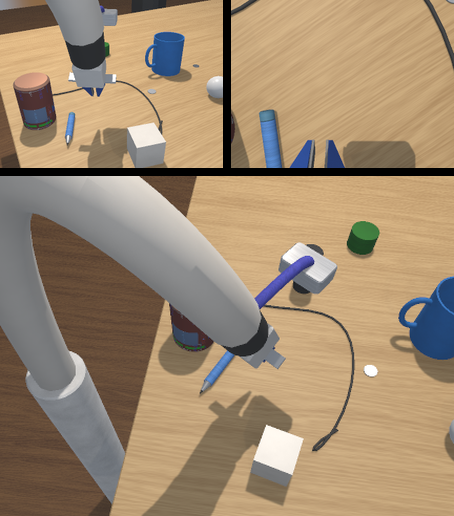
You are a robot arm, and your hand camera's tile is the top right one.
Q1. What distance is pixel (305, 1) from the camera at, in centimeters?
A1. 20.9 cm.

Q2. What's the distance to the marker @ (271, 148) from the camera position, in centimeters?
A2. It's roughly 19.9 cm from the lens.

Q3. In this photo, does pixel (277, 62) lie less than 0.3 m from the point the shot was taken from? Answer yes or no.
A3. yes

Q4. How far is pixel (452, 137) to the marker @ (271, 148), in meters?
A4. That's roughly 0.185 m.

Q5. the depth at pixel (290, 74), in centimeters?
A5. Maybe 21.1 cm.

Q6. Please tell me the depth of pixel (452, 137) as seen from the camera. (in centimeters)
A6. Approximately 21.7 cm.

